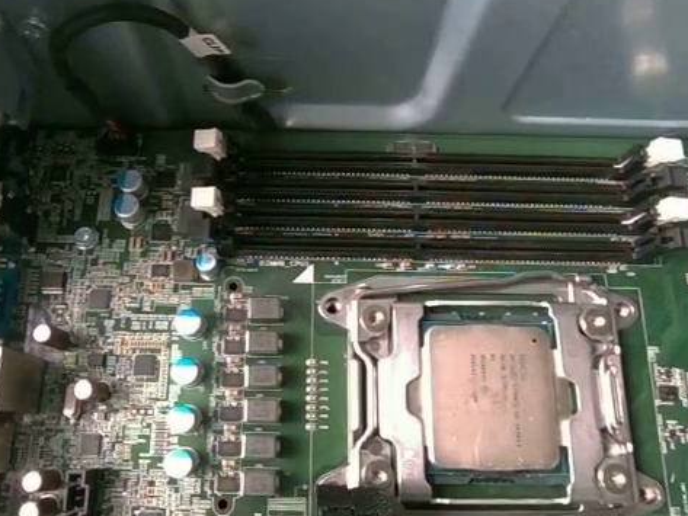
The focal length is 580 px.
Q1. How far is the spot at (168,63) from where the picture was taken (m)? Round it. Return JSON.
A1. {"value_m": 0.17}

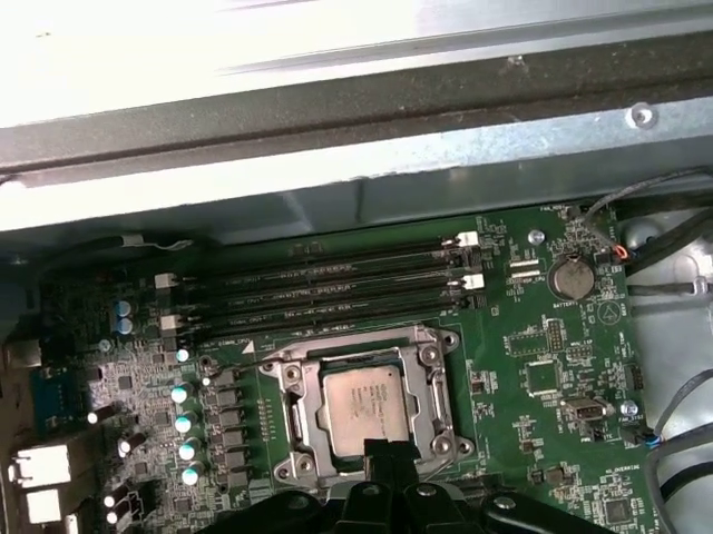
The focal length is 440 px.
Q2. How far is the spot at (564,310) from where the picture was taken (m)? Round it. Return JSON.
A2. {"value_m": 0.23}

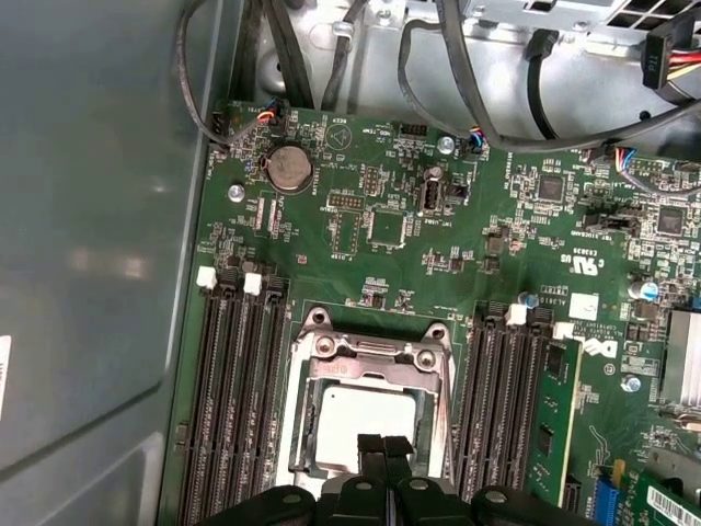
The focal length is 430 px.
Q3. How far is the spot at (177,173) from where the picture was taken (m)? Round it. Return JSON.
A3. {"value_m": 0.18}

